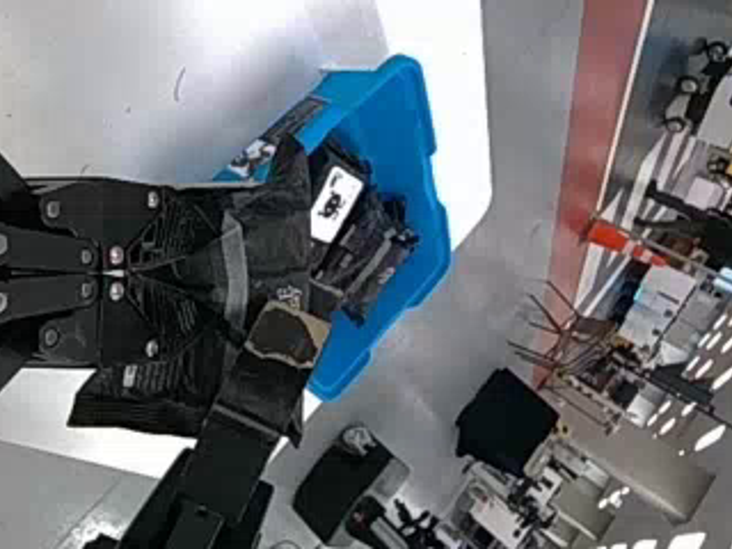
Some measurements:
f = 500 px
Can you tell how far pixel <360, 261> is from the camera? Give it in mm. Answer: The depth is 494 millimeters.
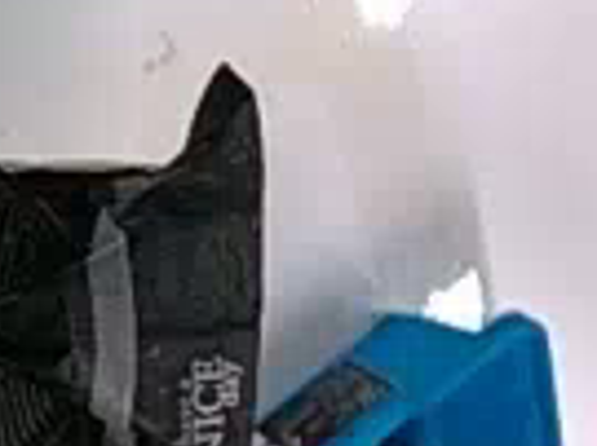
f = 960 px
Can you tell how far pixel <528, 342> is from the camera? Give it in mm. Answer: The depth is 431 millimeters.
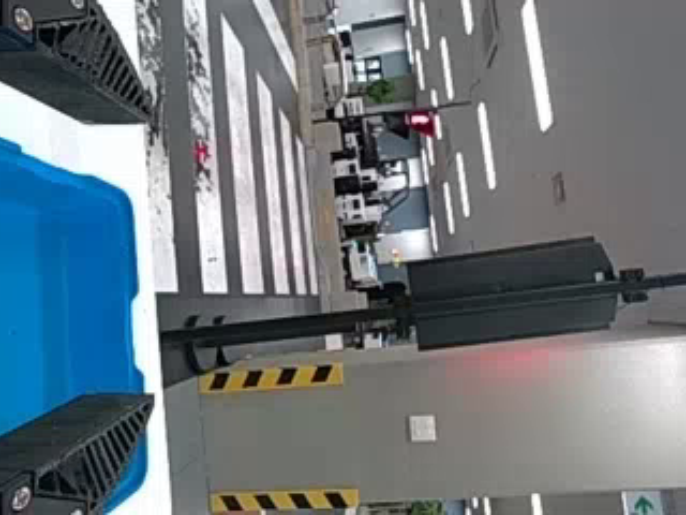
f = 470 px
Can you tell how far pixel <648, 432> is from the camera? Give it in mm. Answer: The depth is 2232 millimeters.
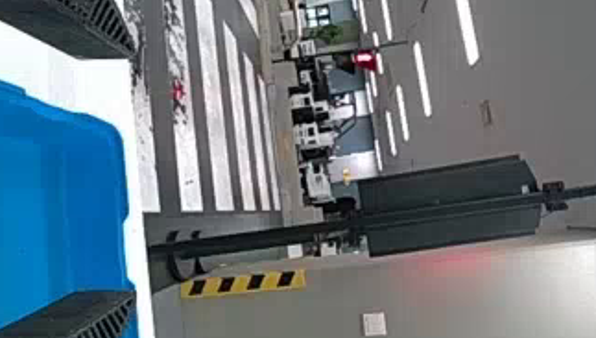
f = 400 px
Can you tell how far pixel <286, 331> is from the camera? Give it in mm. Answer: The depth is 2384 millimeters.
